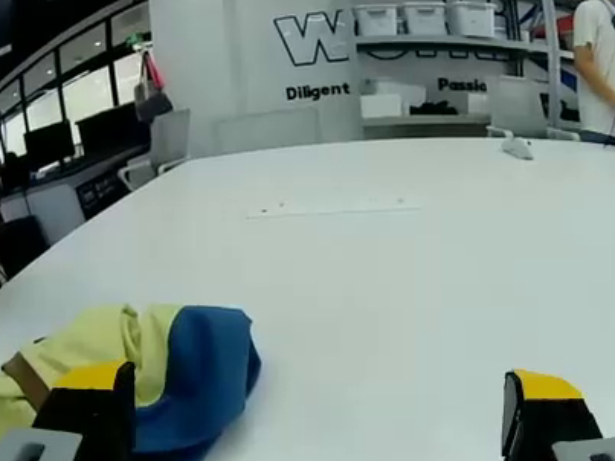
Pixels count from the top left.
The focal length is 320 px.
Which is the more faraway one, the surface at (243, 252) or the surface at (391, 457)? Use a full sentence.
Between the surface at (243, 252) and the surface at (391, 457), the greater distance from the camera belongs to the surface at (243, 252).
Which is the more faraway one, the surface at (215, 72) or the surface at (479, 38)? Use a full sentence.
Between the surface at (215, 72) and the surface at (479, 38), the greater distance from the camera belongs to the surface at (215, 72).
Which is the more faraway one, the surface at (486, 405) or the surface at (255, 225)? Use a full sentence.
Between the surface at (486, 405) and the surface at (255, 225), the greater distance from the camera belongs to the surface at (255, 225).
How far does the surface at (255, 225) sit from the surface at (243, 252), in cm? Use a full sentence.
The real-world distance between the surface at (243, 252) and the surface at (255, 225) is approximately 8.9 centimetres.
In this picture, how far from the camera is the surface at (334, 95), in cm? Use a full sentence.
The distance from the camera to the surface at (334, 95) is 253.6 centimetres.
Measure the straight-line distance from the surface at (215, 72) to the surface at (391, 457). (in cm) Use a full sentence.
The straight-line distance between the surface at (215, 72) and the surface at (391, 457) is 271.6 centimetres.
